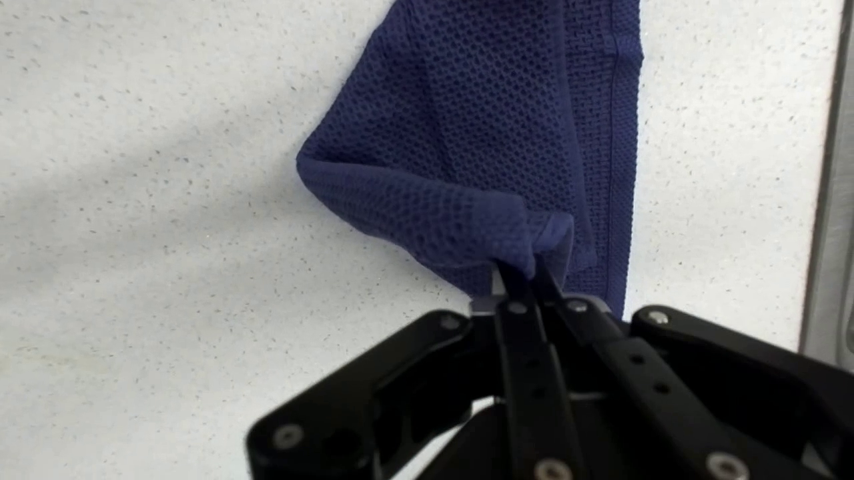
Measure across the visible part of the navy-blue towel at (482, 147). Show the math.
Real size ≈ 20.7 cm
Endpoints: (310, 135), (635, 158)
Size in the image = √((635 - 310)² + (158 - 135)²) = 326 px
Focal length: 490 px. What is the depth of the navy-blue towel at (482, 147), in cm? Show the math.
Distance = focal length · real size / size in the image = 490 · 20.7 / 326 = 31.1 cm
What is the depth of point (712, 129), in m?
0.319
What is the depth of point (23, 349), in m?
0.349
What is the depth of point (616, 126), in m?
0.305
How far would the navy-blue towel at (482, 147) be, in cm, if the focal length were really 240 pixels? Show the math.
Distance = focal length · real size / size in the image = 240 · 20.7 / 326 = 15.2 cm
